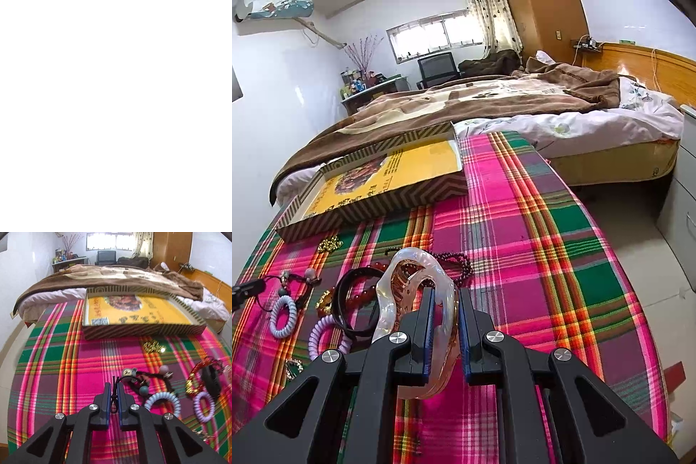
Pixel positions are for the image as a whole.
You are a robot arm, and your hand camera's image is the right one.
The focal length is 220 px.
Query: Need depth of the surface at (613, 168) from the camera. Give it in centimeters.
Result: roughly 62.7cm
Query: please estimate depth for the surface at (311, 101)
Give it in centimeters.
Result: roughly 150.8cm
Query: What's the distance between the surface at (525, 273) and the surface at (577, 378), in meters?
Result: roughly 0.123m
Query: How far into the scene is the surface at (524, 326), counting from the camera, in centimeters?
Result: roughly 14.4cm
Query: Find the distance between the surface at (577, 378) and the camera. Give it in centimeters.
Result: roughly 5.4cm
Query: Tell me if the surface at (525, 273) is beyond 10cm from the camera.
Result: yep
